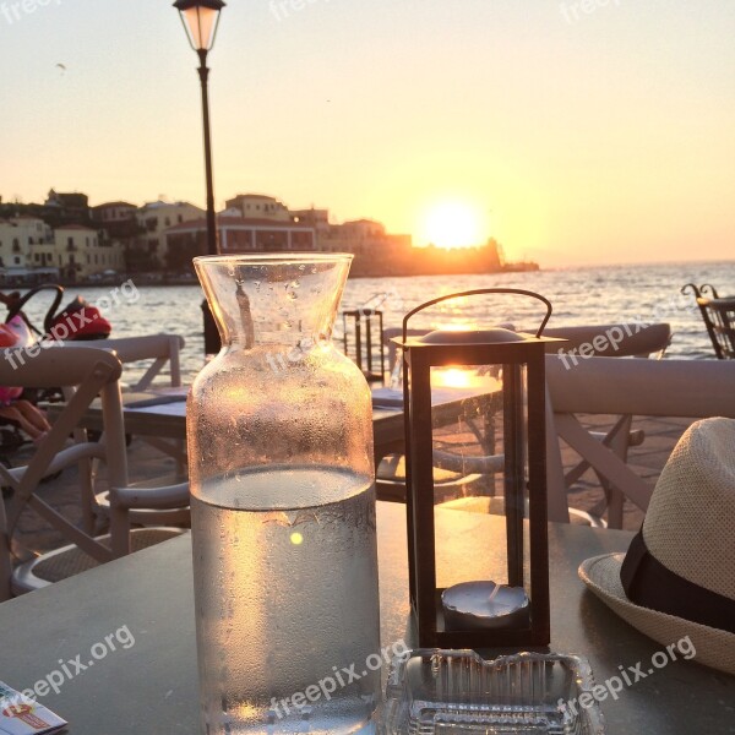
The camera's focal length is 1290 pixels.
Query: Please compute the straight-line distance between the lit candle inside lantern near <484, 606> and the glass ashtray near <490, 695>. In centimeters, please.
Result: about 7.3 cm
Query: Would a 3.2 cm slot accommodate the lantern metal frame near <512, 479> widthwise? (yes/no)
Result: no
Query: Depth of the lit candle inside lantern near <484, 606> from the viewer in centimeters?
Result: about 58.6 cm
